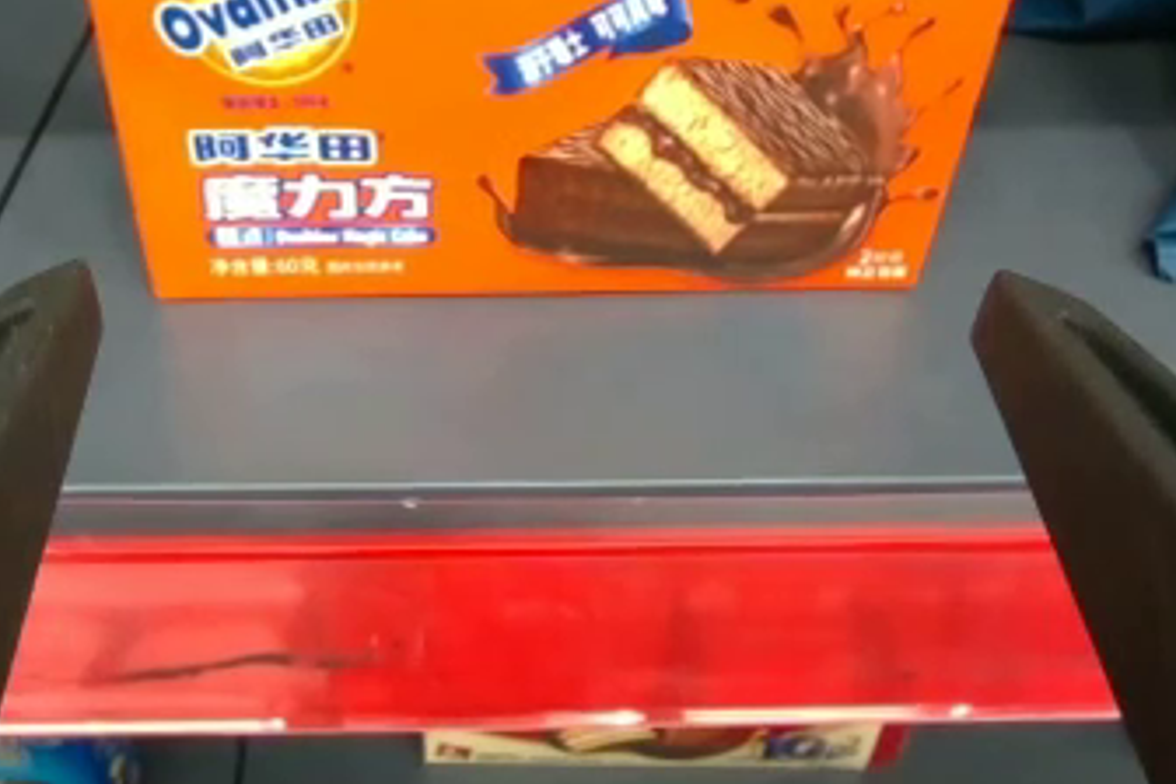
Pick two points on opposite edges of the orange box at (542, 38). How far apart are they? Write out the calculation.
Physical size: about 18.3 cm
Edges: (100, 40), (996, 36)
Apparent size = sqrt((996 - 100)^2 + (40 - 36)^2) = 896 px
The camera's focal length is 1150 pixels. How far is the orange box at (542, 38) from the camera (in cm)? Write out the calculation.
Depth = focal length * physical size / apparent size = 1150 * 18.3 / 896 = 23.5 cm
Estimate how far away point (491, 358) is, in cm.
25.9
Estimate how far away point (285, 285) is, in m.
0.271
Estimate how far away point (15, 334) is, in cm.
10.6
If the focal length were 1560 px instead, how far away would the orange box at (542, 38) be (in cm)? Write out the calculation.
Depth = focal length * physical size / apparent size = 1560 * 18.3 / 896 = 31.9 cm
